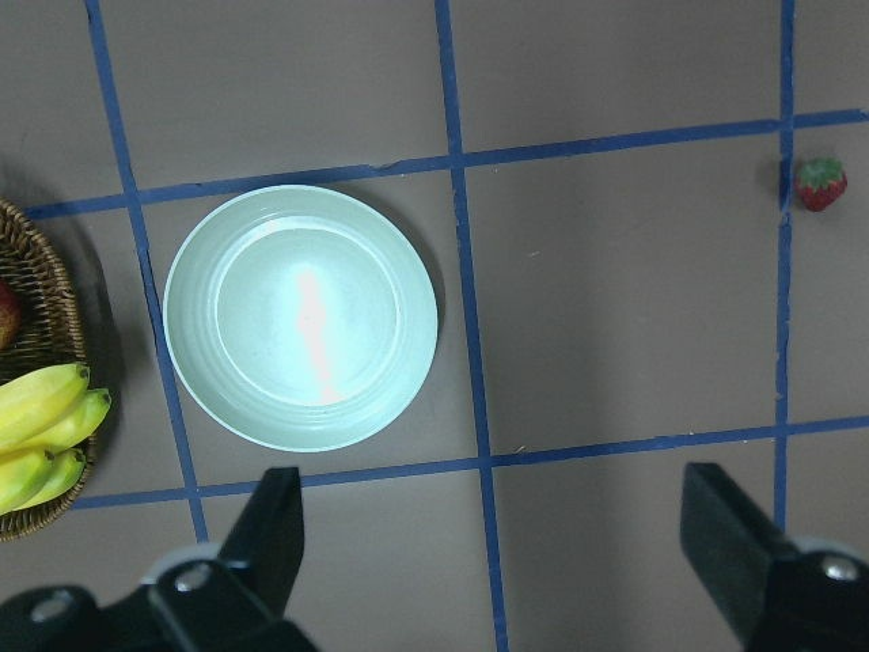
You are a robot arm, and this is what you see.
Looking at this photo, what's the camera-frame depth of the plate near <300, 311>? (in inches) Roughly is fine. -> Maybe 19 inches.
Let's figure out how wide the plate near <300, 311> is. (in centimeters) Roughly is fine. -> It's about 20 centimeters across.
